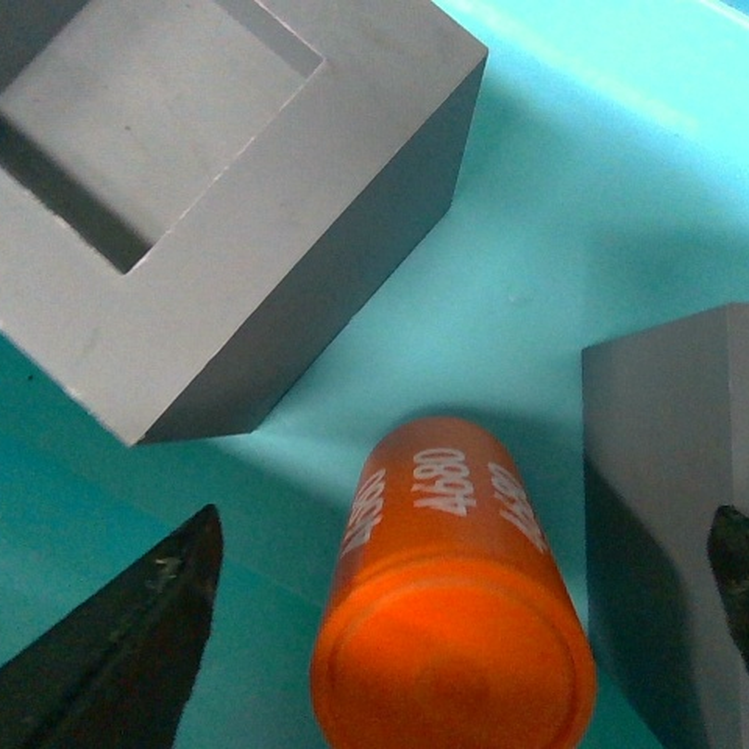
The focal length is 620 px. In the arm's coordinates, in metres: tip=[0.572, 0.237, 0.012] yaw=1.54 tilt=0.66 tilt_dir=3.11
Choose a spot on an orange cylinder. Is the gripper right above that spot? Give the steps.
Orange cylinder: pixel (451, 646)
Going straight down, the gripper lands at: (450, 521)
Offset right in the image ≈ 0.000 m
Offset up in the image ≈ -0.017 m
Image right, in the arm's axes = (cos(yaw), sin(yaw)) = (cos(1.54), sin(1.54)) = (0.031, 1.000)
Image up, in the arm's axes = (-sin(yaw), cos(yaw)) = (-1.000, 0.031)
Move = offset right × image right + offset up × image up = 0.000 × (0.031, 1.000) + (-0.017) × (-1.000, 0.031) = (0.017, -0.001) m
New position = tip + move = (0.572, 0.237) + (0.017, -0.001) = (0.589, 0.236) m
Distance to move = √(0.017² + (-0.001)²) = 0.017 m
Lined up (within 0.02 m)? 0.017 < 0.02, so yes
